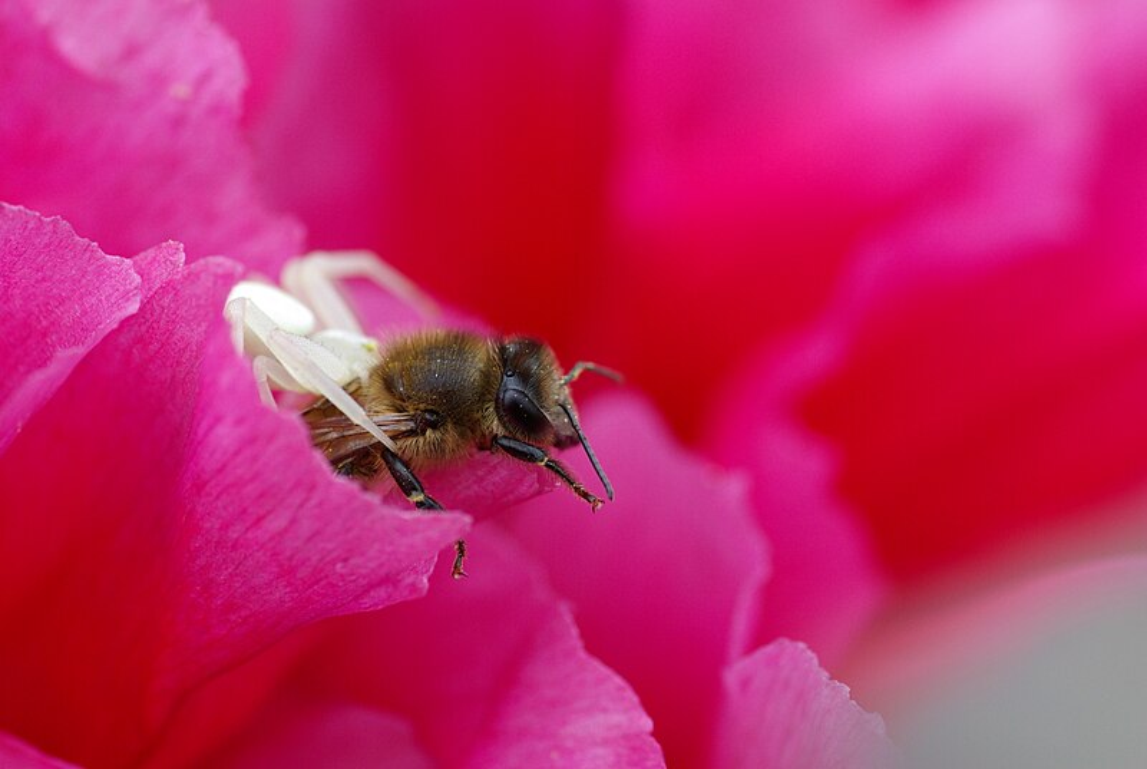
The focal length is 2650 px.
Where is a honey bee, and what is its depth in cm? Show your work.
Location: (405, 380)
Opposite edges: (224, 309), (608, 478)
Size in the image = sqrt((608 - 224)**2 + (478 - 309)**2) = 420 px
Real size ~ 1.2 cm
Depth = focal length * real size / size in the image = 2650 * 1.2 / 420 = 7.6 cm
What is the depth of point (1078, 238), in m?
0.082
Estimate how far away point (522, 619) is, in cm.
6.9
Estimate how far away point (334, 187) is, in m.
0.085
